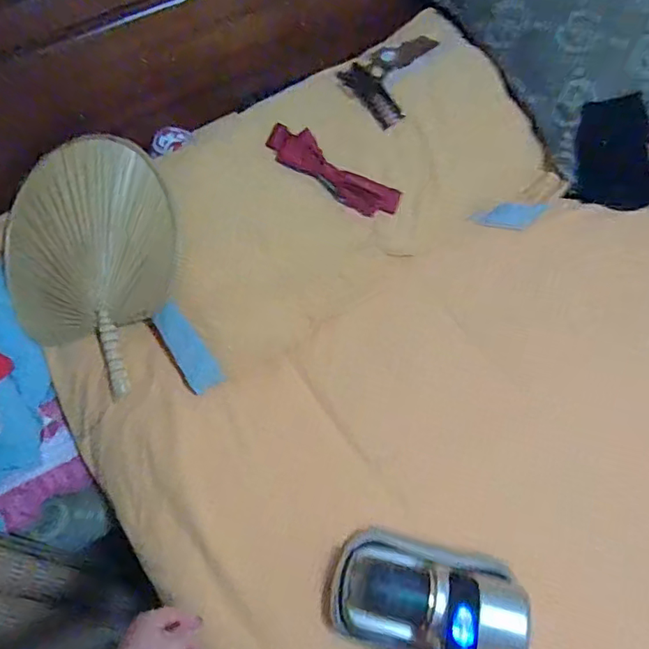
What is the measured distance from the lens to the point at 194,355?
2.415 ft

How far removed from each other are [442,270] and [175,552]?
54.9 centimetres

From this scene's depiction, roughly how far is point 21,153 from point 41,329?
0.274 metres

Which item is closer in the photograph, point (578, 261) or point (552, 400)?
point (552, 400)

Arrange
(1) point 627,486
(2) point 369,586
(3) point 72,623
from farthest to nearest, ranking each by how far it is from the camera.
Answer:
(3) point 72,623 → (1) point 627,486 → (2) point 369,586

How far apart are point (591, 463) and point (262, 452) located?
1.487 ft

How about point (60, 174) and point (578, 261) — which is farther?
point (578, 261)

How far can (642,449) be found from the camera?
71.4cm

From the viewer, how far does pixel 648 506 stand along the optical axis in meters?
0.707

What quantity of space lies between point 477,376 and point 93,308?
557 millimetres

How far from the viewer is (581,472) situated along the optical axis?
2.440 feet

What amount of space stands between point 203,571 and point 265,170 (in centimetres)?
55.4

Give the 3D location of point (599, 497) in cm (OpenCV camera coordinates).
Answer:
(37.2, 23.4, 73.2)

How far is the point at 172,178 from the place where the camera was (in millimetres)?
712

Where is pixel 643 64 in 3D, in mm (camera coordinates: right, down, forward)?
(496, -405, 842)

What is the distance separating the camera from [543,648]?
2.296 ft

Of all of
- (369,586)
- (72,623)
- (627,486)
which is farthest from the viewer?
(72,623)

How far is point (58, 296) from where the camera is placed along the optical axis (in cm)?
77.2

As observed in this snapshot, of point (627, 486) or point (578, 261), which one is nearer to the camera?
point (627, 486)

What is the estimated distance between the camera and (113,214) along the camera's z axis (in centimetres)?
75.1

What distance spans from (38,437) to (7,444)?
40 millimetres

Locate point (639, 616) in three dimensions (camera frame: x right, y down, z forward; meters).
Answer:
(0.385, 0.357, 0.661)

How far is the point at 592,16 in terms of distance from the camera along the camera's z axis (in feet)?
2.712
